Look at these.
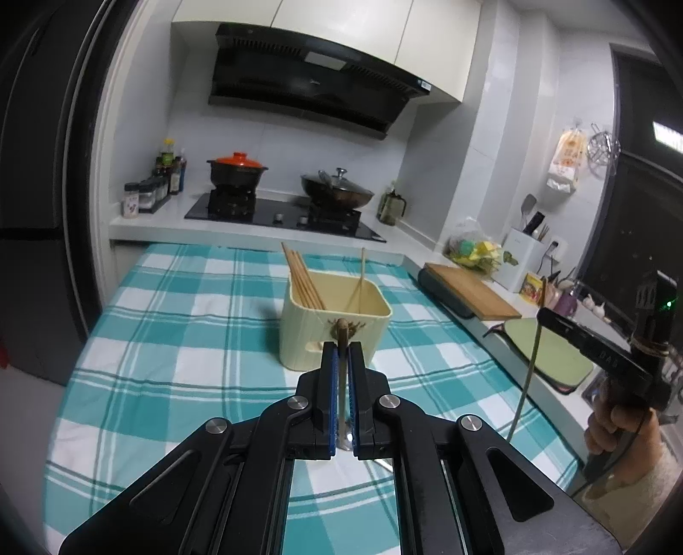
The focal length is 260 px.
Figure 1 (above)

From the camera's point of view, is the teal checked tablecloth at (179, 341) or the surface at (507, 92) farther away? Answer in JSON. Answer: {"value": "surface at (507, 92)"}
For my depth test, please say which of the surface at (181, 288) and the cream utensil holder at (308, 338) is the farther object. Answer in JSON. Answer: {"value": "surface at (181, 288)"}
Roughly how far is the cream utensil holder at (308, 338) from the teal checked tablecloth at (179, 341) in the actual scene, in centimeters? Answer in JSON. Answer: {"value_cm": 22.5}
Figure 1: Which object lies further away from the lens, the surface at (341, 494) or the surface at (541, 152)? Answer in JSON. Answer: {"value": "surface at (541, 152)"}
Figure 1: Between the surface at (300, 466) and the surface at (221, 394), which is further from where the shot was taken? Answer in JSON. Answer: {"value": "surface at (221, 394)"}
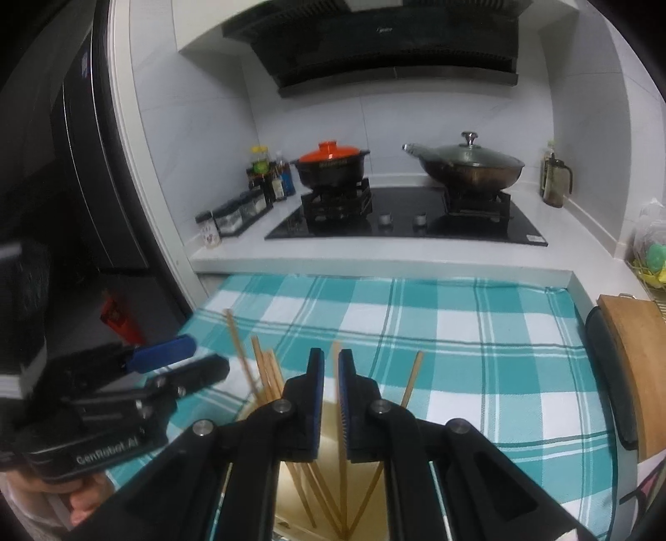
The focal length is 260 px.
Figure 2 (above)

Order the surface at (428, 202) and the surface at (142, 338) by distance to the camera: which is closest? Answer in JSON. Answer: {"value": "surface at (428, 202)"}
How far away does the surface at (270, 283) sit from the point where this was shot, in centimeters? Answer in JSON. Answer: {"value_cm": 60.8}
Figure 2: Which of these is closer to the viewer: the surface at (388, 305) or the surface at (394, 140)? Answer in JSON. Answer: {"value": "surface at (388, 305)"}
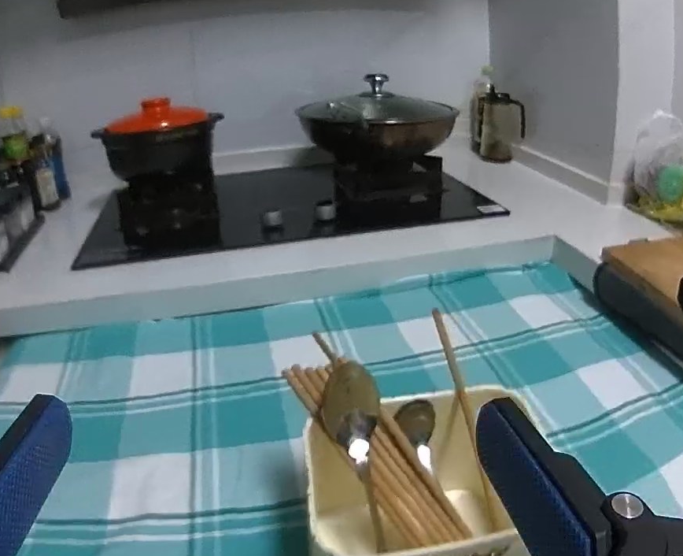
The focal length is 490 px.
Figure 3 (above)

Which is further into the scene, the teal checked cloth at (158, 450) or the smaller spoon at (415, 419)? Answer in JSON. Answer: {"value": "teal checked cloth"}
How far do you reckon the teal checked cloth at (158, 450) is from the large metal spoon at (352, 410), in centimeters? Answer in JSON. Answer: {"value_cm": 25.1}
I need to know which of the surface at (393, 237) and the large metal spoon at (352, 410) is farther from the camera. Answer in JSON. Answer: {"value": "surface at (393, 237)"}
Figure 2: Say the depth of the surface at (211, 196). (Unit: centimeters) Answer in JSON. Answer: {"value_cm": 77.9}
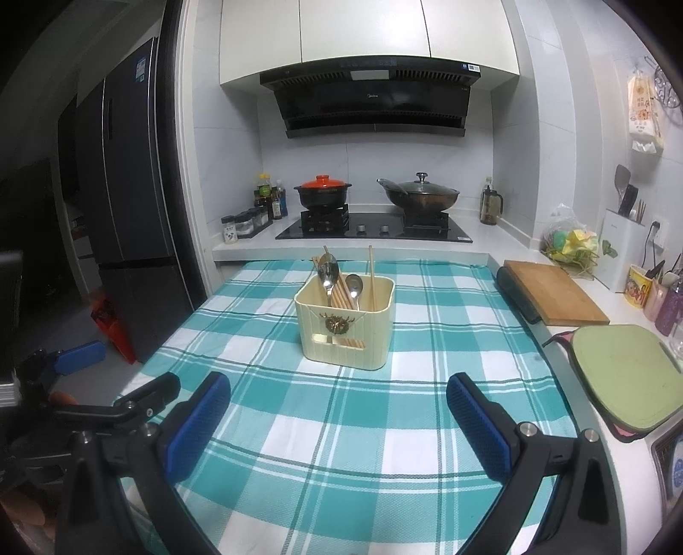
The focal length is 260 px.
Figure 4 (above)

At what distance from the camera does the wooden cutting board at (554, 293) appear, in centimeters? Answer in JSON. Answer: {"value_cm": 47.5}
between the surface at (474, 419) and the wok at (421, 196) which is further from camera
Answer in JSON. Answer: {"value": "wok at (421, 196)"}
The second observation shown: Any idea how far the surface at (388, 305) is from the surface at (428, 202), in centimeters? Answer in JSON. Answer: {"value_cm": 43.1}
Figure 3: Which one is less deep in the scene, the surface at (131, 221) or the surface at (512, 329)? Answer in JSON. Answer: {"value": "surface at (512, 329)"}
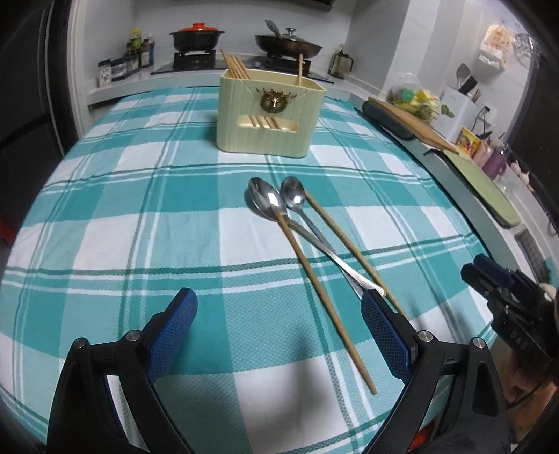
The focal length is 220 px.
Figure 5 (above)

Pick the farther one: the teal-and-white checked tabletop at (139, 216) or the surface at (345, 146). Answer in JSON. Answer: {"value": "surface at (345, 146)"}
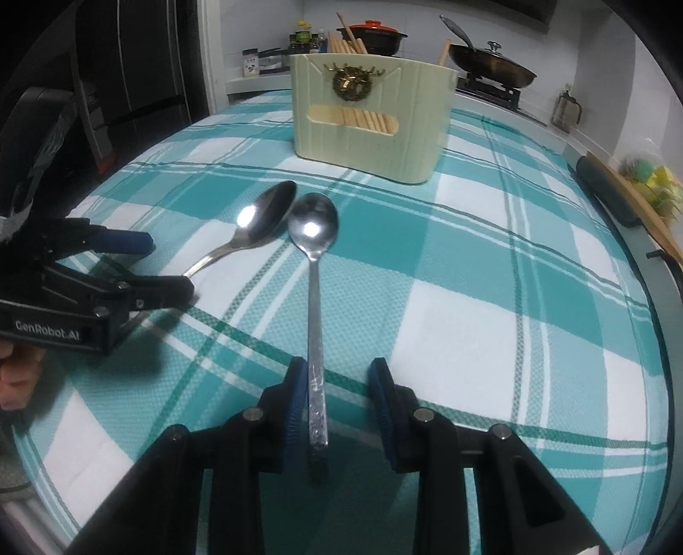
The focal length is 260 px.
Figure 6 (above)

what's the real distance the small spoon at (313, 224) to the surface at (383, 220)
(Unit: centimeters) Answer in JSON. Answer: {"value_cm": 6.0}
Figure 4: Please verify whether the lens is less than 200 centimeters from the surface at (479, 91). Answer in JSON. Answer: {"value": true}
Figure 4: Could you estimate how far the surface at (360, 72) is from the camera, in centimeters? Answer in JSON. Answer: {"value_cm": 76.5}
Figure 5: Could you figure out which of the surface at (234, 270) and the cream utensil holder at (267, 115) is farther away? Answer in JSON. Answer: {"value": "cream utensil holder at (267, 115)"}
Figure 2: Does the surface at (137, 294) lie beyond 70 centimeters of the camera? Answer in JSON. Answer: {"value": true}
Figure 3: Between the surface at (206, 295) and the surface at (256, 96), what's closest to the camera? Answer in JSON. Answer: {"value": "surface at (206, 295)"}
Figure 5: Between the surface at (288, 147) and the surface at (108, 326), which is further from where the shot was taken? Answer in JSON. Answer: {"value": "surface at (288, 147)"}
